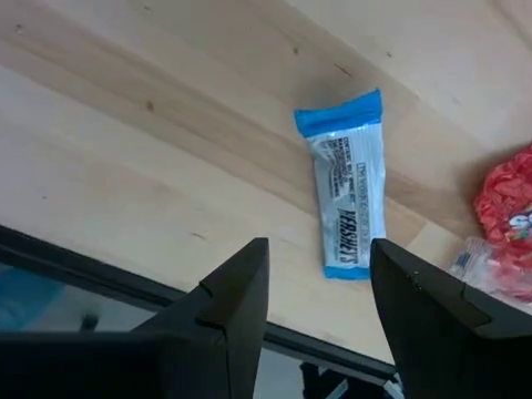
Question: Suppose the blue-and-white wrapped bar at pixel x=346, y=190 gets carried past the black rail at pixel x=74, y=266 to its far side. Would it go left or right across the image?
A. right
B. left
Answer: B

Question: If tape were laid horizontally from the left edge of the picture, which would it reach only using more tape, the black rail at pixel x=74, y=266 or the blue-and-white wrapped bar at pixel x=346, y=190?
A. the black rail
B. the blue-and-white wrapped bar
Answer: B

